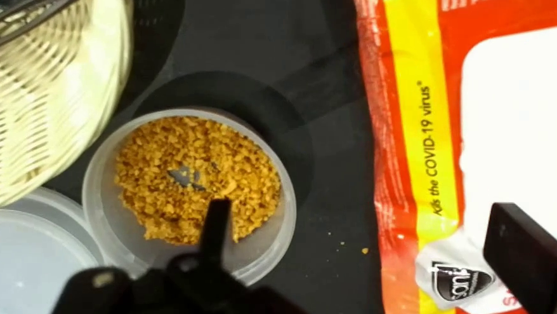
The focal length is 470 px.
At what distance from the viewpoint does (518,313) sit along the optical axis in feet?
0.889

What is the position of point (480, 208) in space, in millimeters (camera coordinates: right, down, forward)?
(101, 26, 234)

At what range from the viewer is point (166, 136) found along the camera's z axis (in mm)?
263

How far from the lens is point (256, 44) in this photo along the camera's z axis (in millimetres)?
255

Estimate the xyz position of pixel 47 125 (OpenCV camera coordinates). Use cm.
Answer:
(-12.3, -1.7, 24.7)

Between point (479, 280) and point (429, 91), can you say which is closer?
point (429, 91)

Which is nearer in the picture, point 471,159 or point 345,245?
point 471,159

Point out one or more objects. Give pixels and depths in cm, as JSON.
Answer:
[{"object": "pale dish", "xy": [6, 274], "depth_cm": 31.6}, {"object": "dark desk", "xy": [256, 20], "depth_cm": 24.9}, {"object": "woven basket", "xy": [21, 128], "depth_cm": 25.6}, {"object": "plastic bowl", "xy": [107, 211], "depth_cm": 27.3}, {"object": "orange-brown crumbs", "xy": [243, 173], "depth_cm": 27.3}, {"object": "red packet", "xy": [523, 128], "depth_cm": 21.5}]

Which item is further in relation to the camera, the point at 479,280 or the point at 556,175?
the point at 479,280

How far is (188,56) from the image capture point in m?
0.258

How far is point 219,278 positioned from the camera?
0.108 meters

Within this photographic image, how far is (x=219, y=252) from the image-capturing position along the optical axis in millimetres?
121

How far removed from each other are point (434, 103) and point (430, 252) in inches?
3.44

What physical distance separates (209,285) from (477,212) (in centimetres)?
17.5

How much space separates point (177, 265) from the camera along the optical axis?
11.1 centimetres

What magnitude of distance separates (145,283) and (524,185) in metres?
0.191

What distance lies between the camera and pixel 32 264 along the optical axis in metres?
0.311

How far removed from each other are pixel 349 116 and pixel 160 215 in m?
0.131
